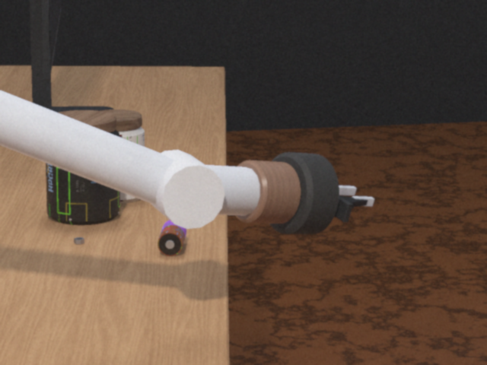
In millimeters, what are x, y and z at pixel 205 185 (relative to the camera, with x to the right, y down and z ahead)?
(-33, 3, 1316)

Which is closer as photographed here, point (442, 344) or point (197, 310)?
point (197, 310)

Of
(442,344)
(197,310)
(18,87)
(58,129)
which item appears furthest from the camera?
(442,344)

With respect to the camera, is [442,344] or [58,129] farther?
[442,344]

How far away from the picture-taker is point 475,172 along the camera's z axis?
4849 millimetres

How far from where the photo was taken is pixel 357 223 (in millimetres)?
4270

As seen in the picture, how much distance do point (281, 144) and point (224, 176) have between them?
3871 millimetres

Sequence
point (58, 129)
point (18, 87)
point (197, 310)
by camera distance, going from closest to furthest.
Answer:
1. point (58, 129)
2. point (197, 310)
3. point (18, 87)

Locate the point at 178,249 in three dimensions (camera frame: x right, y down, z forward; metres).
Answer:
(-0.067, 0.069, 1.569)

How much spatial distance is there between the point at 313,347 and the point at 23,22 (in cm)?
225.0

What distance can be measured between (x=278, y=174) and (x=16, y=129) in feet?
0.798

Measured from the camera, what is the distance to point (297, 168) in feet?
4.587

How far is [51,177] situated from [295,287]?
6.821 feet

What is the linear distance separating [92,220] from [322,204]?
0.370 m

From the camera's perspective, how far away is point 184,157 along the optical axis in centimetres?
133.6

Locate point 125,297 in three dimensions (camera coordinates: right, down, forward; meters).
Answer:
(-0.111, 0.109, 1.442)

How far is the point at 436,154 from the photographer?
16.702ft

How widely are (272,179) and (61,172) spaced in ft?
1.215

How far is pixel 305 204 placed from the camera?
54.61 inches

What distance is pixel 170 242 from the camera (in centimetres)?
156.6

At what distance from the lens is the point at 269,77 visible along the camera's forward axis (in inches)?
212.53

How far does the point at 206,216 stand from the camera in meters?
1.323
